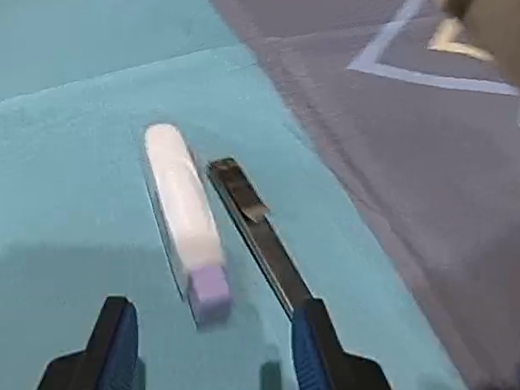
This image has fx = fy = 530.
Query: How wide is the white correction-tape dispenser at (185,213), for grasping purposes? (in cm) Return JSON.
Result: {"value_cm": 1.9}
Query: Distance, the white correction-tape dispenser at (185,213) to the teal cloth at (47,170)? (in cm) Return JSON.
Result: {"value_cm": 7.2}
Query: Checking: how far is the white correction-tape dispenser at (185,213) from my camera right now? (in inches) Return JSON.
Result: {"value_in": 7.0}
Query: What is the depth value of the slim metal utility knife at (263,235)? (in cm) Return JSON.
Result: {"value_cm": 19.7}
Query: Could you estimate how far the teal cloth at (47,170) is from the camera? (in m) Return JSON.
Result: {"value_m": 0.213}
